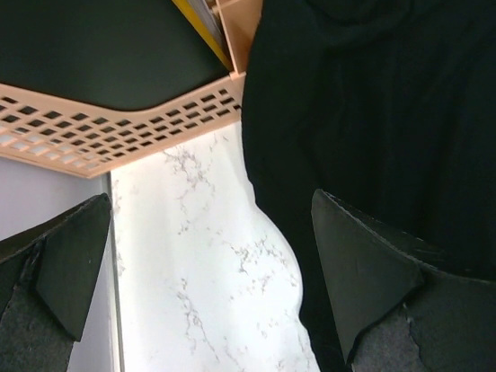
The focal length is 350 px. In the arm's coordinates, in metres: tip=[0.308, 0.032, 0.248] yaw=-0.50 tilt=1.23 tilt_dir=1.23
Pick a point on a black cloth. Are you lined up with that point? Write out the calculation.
Black cloth: pixel (368, 101)
Spot straight below the gripper: (309, 241)
Gap right in the image ≈ 0.073 m
Gap up in the image ≈ 0.130 m
Image right, in the arm's axes = (cos(yaw), sin(yaw)) = (cos(-0.50), sin(-0.50)) = (0.878, -0.479)
Image up, in the arm's axes = (-sin(yaw), cos(yaw)) = (0.479, 0.878)
Move = gap right · image right + gap up · image up = 0.073 · (0.878, -0.479) + 0.130 · (0.479, 0.878) = (0.126, 0.079) m
Target = tip + move = (0.308, 0.032) + (0.126, 0.079) = (0.434, 0.111) m
Length of the move = √(0.126² + 0.079²) = 0.149 m
Lined up (within 0.02 m)? 0.149 ≥ 0.02, so no
